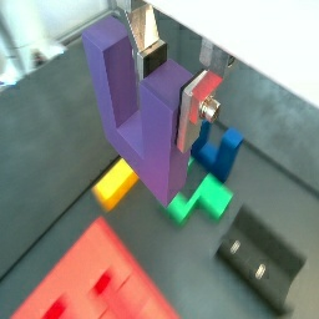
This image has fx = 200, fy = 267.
**Question:** In this photo, does the point at <76, 33> lie less than 580 millimetres from the point the shot was taken from?
A) No
B) Yes
**Answer:** A)

**Question:** How much extra distance from the camera does the point at <75, 206> have compared with the point at <120, 78>?
A) 449 millimetres
B) 240 millimetres
C) 129 millimetres
**Answer:** B)

**Question:** What's the length of the vector from the point at <130, 18> to the point at <120, 78>?
A) 277 millimetres
B) 30 millimetres
C) 132 millimetres
D) 63 millimetres
**Answer:** D)

**Question:** Is it the point at <232, 187> or the point at <148, 19> that's closer to the camera?
A) the point at <148, 19>
B) the point at <232, 187>
**Answer:** A)

**Question:** Depth check: which is nearer the camera, the point at <264, 282> or the point at <130, 18>?
A) the point at <130, 18>
B) the point at <264, 282>
**Answer:** A)

